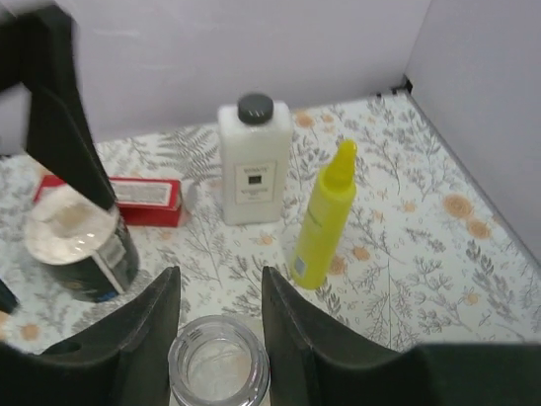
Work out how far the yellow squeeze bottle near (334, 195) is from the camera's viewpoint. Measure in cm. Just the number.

32.8

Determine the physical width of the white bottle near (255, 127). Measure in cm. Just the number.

7.0

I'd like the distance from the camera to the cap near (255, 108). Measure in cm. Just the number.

37.4

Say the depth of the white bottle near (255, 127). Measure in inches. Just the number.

15.0

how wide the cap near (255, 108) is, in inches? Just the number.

1.3

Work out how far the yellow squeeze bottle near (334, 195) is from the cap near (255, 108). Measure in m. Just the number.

0.117

